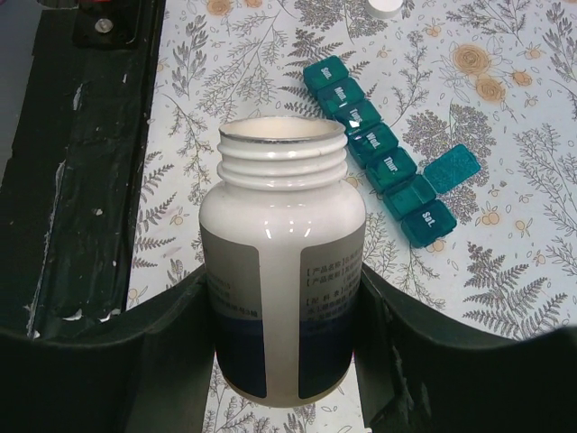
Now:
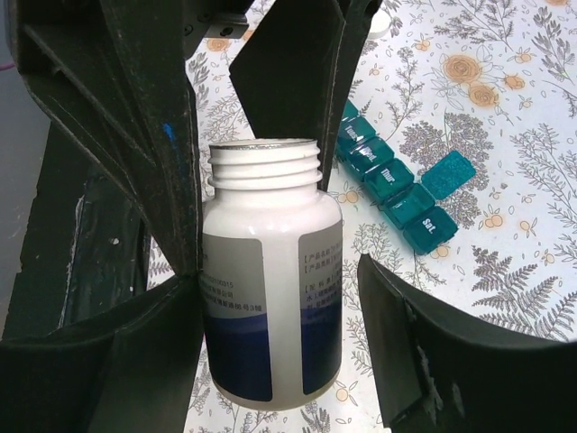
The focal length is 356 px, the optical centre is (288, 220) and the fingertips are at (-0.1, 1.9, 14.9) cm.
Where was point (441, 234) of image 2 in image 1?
[439, 228]
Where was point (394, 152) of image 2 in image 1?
[398, 141]
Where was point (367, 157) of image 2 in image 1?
[370, 143]
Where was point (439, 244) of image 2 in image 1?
[436, 238]
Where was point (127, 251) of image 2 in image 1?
[111, 223]
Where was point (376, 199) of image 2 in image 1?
[376, 188]
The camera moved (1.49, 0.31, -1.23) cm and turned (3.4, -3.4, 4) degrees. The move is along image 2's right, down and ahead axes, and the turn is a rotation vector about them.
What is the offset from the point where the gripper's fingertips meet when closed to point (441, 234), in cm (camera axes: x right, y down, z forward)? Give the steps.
Match in image 1: (439, 228)
Lens distortion: small
Corrected for the turn = (439, 228) rotated by (-3.4, 3.4, -4) degrees = (466, 238)
Parallax in x = 466 - 441 = 25 px
Pixels from centre = 466 - 288 = 178 px
Depth = (focal length * move right - pixels from centre * move ahead) / parallax = (356 * 1.49 - 178 * (-1.23)) / 25 = (530.44 - (-218.94)) / 25 = 749.38 / 25 = 30.0 cm
Right of the camera = (x - centre x) * depth / focal length = (441 - 288) * 30.0 / 356 = 12.9 cm
Down from the camera = (y - centre y) * depth / focal length = (234 - 220) * 30.0 / 356 = 1.2 cm
From the fingertips = (right, down, depth) - fingertips = (12.9, 1.2, 30.0) - (-0.1, 1.9, 14.9) = (13.0, -0.7, 15.1) cm
Would closing now pinch that exact spot? no
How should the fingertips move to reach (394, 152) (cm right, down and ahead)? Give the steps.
Match in image 1: (398, 141)
Lens distortion: small
Corrected for the turn = (398, 141) rotated by (-3.4, 3.4, -4) degrees = (415, 153)
Parallax in x = 415 - 394 = 21 px
Pixels from centre = 415 - 288 = 127 px
Depth = (focal length * move right - pixels from centre * move ahead) / parallax = (356 * 1.49 - 127 * (-1.23)) / 21 = (530.44 - (-156.21)) / 21 = 686.65 / 21 = 32.7 cm
Right of the camera = (x - centre x) * depth / focal length = (394 - 288) * 32.7 / 356 = 9.7 cm
Down from the camera = (y - centre y) * depth / focal length = (152 - 220) * 32.7 / 356 = -6.2 cm
From the fingertips = (right, down, depth) - fingertips = (9.7, -6.2, 32.7) - (-0.1, 1.9, 14.9) = (9.8, -8.1, 17.8) cm
Would closing now pinch that exact spot? no
